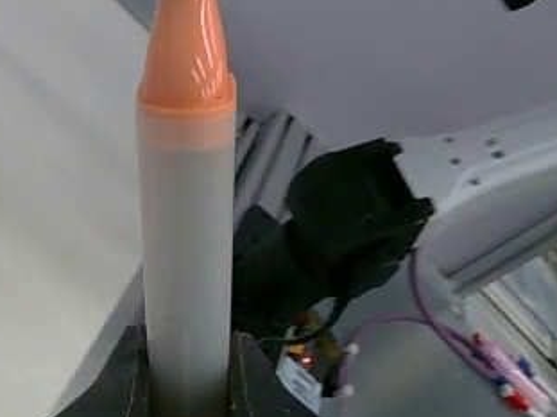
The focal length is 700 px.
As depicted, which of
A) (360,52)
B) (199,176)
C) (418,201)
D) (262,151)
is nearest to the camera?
(199,176)

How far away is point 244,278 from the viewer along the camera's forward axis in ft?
1.684

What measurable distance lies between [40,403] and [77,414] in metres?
0.285

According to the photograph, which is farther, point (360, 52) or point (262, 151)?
point (360, 52)

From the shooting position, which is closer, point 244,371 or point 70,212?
point 244,371

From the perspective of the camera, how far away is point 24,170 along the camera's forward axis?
44.3cm

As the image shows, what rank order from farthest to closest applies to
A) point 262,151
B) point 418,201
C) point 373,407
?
point 262,151 → point 373,407 → point 418,201

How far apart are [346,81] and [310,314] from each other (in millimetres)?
302

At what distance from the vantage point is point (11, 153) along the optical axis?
1.456ft

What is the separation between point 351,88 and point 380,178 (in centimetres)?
33.8

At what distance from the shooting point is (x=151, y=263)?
4.14 inches

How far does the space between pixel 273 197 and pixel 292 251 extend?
17.9cm

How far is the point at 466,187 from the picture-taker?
46.3 cm

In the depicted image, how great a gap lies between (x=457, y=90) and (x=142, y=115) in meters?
0.702

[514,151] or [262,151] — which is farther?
[262,151]

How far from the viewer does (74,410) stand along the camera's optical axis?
94 millimetres

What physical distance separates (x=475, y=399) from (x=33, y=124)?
511 mm

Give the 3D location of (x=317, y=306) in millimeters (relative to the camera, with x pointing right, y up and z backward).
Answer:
(33, -86, -608)

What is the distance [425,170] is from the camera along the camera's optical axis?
465mm

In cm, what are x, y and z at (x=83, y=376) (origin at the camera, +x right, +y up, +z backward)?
(-11.1, -9.6, -38.3)

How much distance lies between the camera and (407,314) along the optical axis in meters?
0.723

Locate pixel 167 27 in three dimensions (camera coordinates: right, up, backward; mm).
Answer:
(-15, 24, -94)

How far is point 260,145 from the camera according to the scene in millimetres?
722
